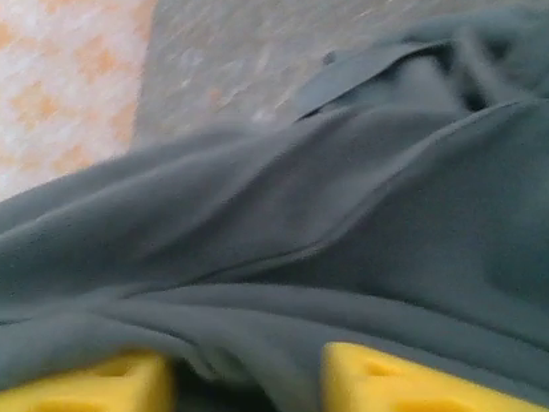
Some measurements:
The spot at (41, 262) sits ten centimetres from the camera.
The distance of the spot at (335, 52) from the spot at (41, 262) is about twenty-five centimetres.
Along the camera's viewing axis, the spot at (210, 364) is nine centimetres out.
The depth of the spot at (182, 396) is ten centimetres.
